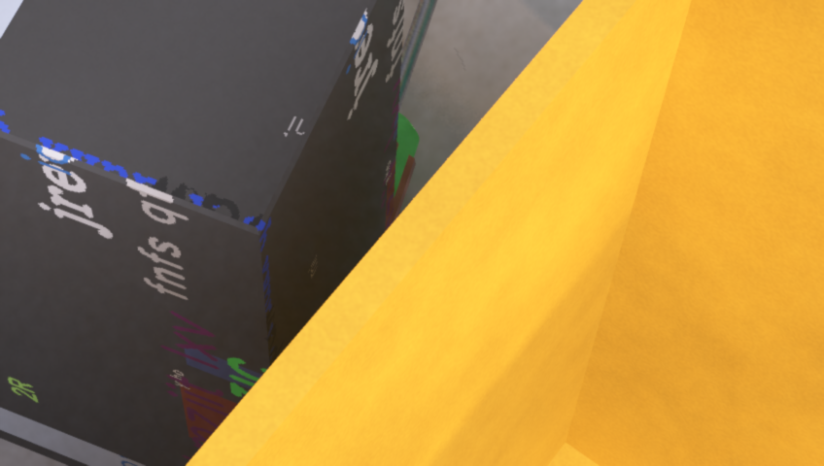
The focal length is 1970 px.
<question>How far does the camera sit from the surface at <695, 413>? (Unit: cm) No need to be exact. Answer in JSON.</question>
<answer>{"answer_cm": 42}</answer>
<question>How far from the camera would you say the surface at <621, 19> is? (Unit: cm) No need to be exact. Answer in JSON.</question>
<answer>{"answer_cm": 28}</answer>
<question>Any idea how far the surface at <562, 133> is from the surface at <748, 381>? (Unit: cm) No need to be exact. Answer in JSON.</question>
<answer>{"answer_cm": 12}</answer>
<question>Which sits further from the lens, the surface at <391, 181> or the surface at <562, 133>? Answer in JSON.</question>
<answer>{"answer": "surface at <391, 181>"}</answer>
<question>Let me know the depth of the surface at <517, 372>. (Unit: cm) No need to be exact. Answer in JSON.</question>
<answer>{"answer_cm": 37}</answer>
